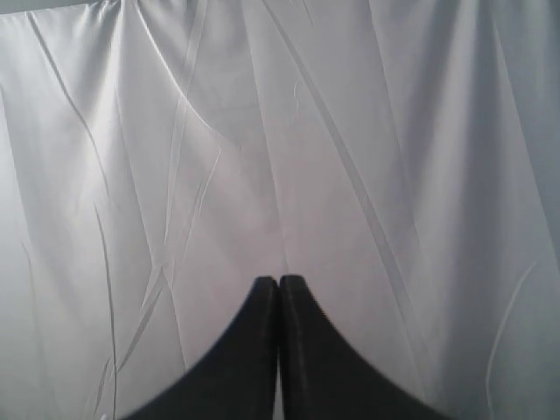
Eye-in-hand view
Q: distance between point <232, 206> and point <542, 150> in inches? A rough figure will do. Just the number. -> 25
what is distance of point <161, 192> to the camera
Use inches. A rough figure will do. Just the number. -> 36
Checking: how far is point <147, 102> from my camera right now in inches? A rough figure will do. Just the number. -> 37
Work out how far point <212, 260> is from point <147, 102>. Use inches. A rough figure will do. Just the number. -> 14
What depth would a depth sensor at the camera report for point <232, 206> in inches? A rough figure will do. Just the number. -> 36
Could you tell me how far apart point <155, 120> and point <161, 192> really are in inches? A rough figure will do. Just the number. -> 6
I want to know how far point <542, 150> is from the camera. Use inches. A rough figure will do. Just the number. -> 33
how about point <212, 260>, is it farther than 70 inches from the camera -> no
